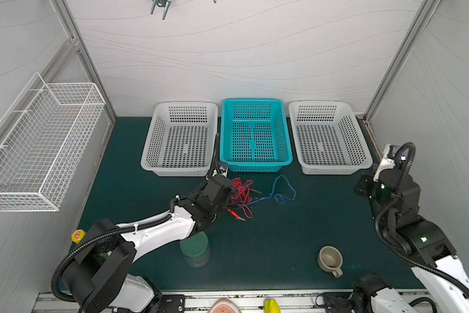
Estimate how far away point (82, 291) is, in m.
0.43
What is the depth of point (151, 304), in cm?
64.8
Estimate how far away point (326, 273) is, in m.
0.81
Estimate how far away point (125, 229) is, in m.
0.48
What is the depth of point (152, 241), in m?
0.51
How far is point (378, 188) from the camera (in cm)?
53.6
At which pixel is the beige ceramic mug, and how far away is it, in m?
(330, 258), 0.841 m
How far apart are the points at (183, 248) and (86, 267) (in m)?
0.34
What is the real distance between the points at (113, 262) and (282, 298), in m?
0.55
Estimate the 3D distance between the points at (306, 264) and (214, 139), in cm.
54.7
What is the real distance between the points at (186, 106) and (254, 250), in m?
0.65
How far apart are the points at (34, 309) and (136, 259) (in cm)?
54.3
